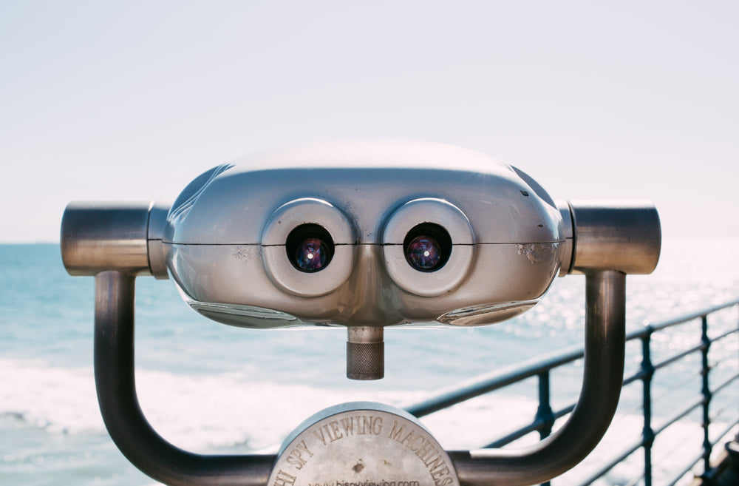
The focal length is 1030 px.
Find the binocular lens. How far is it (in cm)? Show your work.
Location: (310, 248)
Edges: (301, 225), (318, 271)
Size in pixels = √((318 - 301)² + (271 - 225)²) = 49 px
Real size ≈ 2.8 cm
Distance from the camera = focal length · real size / size in pixels = 1030 · 2.8 / 49 = 58.9 cm
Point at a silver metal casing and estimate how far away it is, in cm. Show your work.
Location: (363, 237)
Edges: (162, 240), (562, 234)
Size in pixels = √((562 - 162)² + (240 - 234)²) = 400 px
Real size ≈ 22.6 cm
Distance from the camera = focal length · real size / size in pixels = 1030 · 22.6 / 400 = 58.2 cm
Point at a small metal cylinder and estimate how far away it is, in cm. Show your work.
Location: (114, 237)
Edges: (61, 237), (161, 238)
Size in pixels = √((161 - 61)² + (238 - 237)²) = 100 px
Real size ≈ 6.5 cm
Distance from the camera = focal length · real size / size in pixels = 1030 · 6.5 / 100 = 67.0 cm
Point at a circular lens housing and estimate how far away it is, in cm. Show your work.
Location: (428, 246)
Edges: (426, 197), (430, 296)
Size in pixels = √((430 - 426)² + (296 - 197)²) = 99 px
Real size ≈ 5.4 cm
Distance from the camera = focal length · real size / size in pixels = 1030 · 5.4 / 99 = 56.2 cm
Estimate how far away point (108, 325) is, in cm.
68.9
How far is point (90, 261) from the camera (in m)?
0.677
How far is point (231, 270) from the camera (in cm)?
58.2
